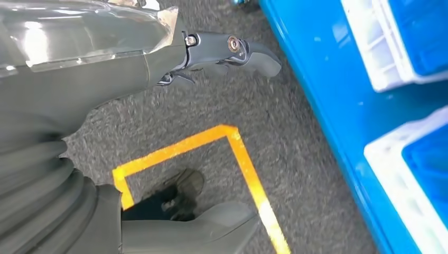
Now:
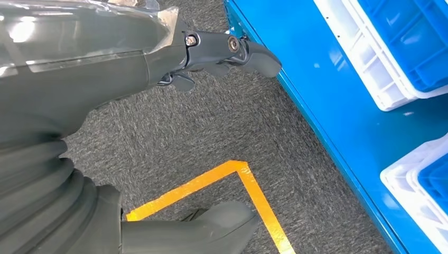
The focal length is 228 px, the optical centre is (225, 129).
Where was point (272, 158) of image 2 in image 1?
[262, 126]
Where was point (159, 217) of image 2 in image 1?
[146, 175]
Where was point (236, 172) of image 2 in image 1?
[226, 137]
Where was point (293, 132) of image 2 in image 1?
[285, 103]
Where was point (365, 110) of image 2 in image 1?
[361, 88]
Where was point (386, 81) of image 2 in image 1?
[387, 62]
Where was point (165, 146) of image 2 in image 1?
[155, 105]
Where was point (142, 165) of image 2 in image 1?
[130, 122]
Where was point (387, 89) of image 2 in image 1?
[386, 70]
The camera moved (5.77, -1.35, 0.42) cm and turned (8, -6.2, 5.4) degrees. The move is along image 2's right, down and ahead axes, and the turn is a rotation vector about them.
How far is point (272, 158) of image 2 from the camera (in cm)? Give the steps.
Same point in image 1: (262, 126)
Lens distortion: small
Corrected for the turn = (262, 126) rotated by (-8, 6.2, -5.4) degrees = (289, 153)
Disparity in x = 289 − 272 = 17 px
Pixels from centre = 289 − 225 = 64 px
Depth = (focal length × move right − pixels from centre × move ahead) / disparity = (228 × 5.77 − 64 × 0.42) / 17 = (1315.56 − 26.88) / 17 = 1288.68 / 17 = 75.8 cm
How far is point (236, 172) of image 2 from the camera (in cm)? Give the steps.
Same point in image 1: (226, 137)
Lens distortion: small
Corrected for the turn = (226, 137) rotated by (-8, 6.2, -5.4) degrees = (253, 168)
Disparity in x = 253 − 236 = 17 px
Pixels from centre = 253 − 225 = 28 px
Depth = (focal length × move right − pixels from centre × move ahead) / disparity = (228 × 5.77 − 28 × 0.42) / 17 = (1315.56 − 11.76) / 17 = 1303.8 / 17 = 76.7 cm
